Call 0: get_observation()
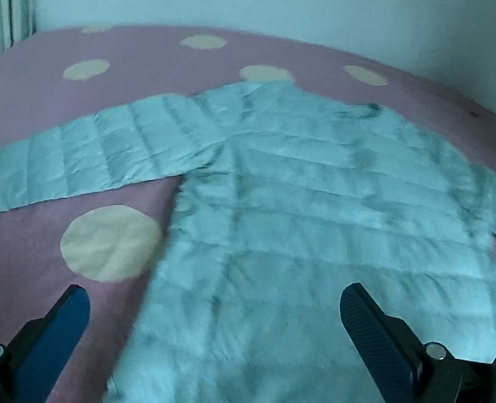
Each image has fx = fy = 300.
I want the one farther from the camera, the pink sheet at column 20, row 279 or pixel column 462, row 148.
pixel column 462, row 148
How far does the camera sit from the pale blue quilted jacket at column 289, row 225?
30.1 cm
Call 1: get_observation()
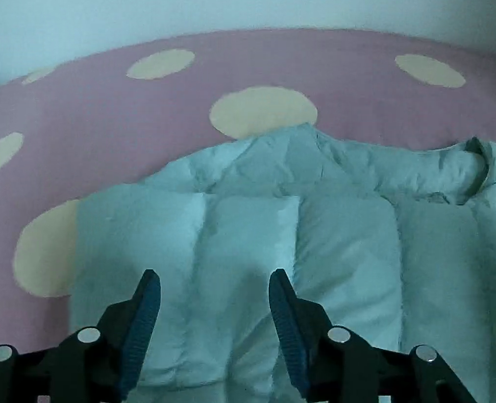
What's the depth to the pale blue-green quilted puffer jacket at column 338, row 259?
16.6 cm
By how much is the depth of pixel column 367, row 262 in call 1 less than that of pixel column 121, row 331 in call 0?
5.7 cm
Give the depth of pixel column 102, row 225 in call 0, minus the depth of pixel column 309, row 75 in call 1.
-5.3 cm
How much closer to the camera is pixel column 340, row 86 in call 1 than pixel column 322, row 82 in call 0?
27.6 cm
